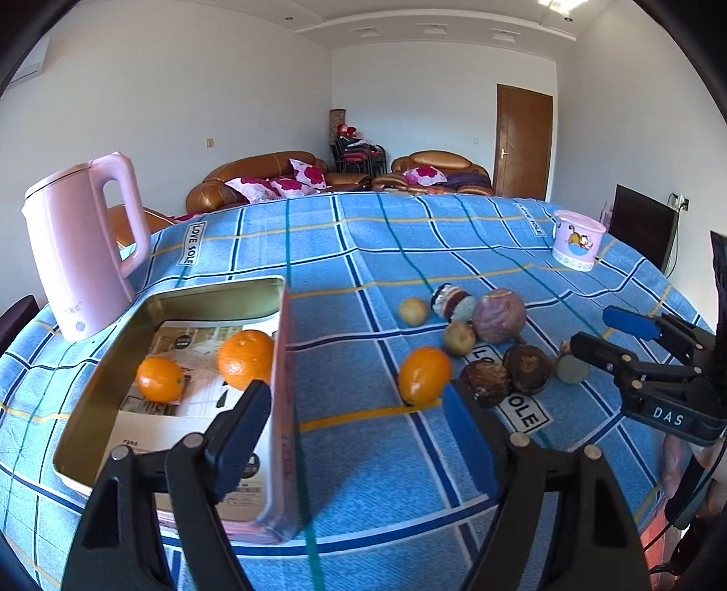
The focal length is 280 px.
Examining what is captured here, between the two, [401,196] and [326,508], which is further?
[401,196]

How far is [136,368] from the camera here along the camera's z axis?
18.9 centimetres

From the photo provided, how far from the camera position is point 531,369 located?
169 millimetres

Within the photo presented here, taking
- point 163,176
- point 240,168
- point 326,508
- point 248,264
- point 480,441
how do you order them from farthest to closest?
point 240,168, point 163,176, point 248,264, point 326,508, point 480,441

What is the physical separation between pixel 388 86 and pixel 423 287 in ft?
14.74

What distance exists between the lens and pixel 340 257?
0.35 metres

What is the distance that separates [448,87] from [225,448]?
181.08 inches

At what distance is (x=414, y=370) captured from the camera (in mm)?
171

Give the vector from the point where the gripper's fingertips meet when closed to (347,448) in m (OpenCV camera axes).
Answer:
(-0.004, 0.047, 0.021)

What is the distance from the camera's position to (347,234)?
0.39m

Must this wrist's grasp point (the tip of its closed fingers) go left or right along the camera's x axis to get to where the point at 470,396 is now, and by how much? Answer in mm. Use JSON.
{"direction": "right", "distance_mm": 41}

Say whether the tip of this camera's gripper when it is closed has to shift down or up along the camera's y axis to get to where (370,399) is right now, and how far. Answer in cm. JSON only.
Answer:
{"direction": "down", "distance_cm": 2.5}

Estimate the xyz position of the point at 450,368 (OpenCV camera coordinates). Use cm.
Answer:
(6.3, 3.9, 17.6)

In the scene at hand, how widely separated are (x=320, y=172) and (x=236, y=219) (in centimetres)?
297.4

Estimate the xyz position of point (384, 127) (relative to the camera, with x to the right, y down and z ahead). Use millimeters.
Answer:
(449, -2823, 3593)

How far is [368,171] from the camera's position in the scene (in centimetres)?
356.7

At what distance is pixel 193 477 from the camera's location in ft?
0.17

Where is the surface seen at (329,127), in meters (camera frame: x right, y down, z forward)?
(-0.417, -2.970, 3.771)

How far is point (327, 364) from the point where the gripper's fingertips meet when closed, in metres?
0.08

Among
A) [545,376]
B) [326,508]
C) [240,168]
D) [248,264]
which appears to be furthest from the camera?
[240,168]

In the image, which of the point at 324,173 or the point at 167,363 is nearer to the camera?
the point at 167,363

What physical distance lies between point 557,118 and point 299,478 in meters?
4.82

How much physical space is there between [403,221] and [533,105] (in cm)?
437.3

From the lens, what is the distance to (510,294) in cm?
20.2

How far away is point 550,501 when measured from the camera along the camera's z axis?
0.10m

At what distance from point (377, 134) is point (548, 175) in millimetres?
2730

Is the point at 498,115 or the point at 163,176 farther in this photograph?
the point at 498,115
